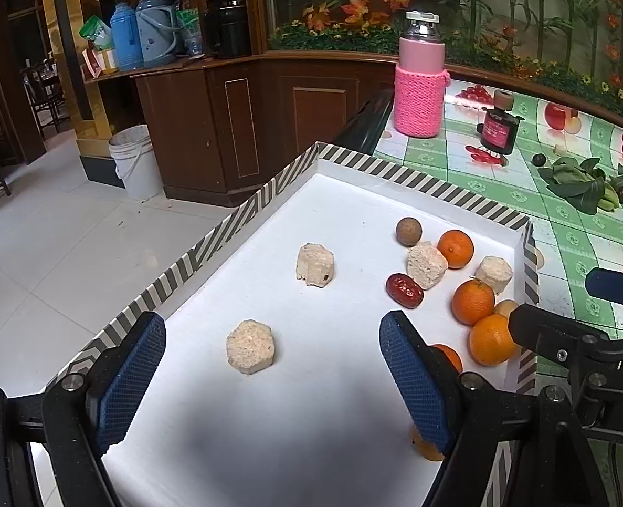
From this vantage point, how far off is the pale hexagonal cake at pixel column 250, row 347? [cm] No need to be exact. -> Approximately 17 centimetres
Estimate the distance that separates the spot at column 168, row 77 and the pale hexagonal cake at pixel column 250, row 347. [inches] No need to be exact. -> Approximately 56 inches
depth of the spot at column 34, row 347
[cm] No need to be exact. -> Approximately 94 centimetres
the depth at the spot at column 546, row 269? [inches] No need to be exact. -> Approximately 10 inches
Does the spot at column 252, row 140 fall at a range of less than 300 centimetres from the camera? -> Yes
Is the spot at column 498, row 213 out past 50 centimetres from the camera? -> No
